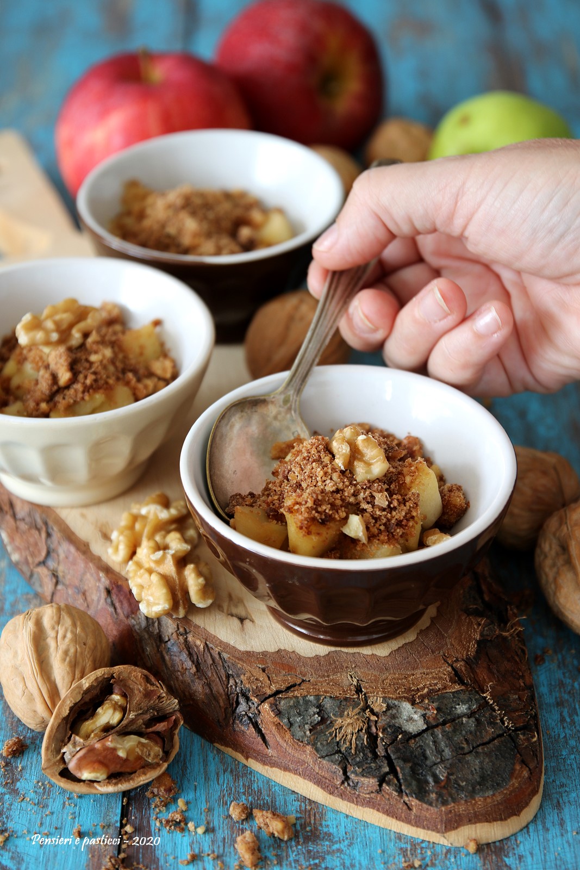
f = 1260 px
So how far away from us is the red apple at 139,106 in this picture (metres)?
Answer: 0.558
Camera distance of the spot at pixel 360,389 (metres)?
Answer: 0.410
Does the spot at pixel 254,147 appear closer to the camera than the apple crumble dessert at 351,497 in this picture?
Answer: no
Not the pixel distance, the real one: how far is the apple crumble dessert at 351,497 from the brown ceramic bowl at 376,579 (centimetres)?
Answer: 3.2
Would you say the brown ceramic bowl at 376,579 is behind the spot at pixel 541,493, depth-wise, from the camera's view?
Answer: no
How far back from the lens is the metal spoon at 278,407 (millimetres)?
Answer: 403
